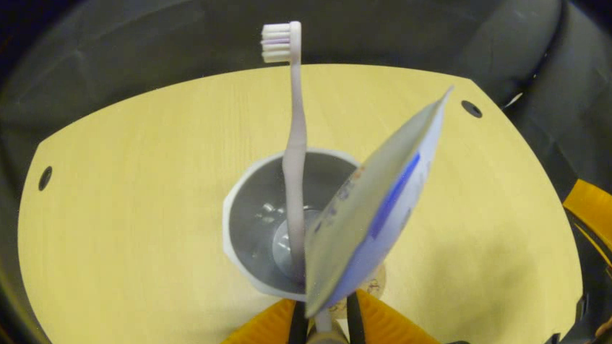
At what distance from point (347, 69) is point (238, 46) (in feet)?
0.781

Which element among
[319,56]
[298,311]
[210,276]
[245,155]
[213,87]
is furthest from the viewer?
[319,56]

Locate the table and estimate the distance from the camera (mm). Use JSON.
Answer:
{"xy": [132, 219], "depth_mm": 214}

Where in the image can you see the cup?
[251, 219]

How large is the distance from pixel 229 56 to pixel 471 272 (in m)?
0.604

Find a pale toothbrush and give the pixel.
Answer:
(293, 146)

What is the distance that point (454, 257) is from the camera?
212 mm

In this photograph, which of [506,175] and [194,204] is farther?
[506,175]

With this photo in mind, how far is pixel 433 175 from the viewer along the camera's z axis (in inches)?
10.92

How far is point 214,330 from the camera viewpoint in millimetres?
156

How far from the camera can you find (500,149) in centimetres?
33.6

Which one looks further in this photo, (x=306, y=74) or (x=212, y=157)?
(x=306, y=74)

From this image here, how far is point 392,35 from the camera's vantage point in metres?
0.413

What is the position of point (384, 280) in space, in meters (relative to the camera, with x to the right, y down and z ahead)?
(0.077, 0.121, 0.196)

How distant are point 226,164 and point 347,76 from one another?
11.25 inches

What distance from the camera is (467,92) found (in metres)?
0.437

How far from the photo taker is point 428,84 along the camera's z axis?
41.8 cm

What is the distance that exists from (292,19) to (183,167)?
0.385 m

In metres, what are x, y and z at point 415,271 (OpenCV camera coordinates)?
(0.115, 0.117, 0.203)

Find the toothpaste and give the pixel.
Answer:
[374,209]

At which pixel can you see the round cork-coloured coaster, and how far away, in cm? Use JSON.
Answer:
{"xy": [374, 283], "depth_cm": 19.3}

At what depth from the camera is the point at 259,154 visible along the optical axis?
0.276 meters
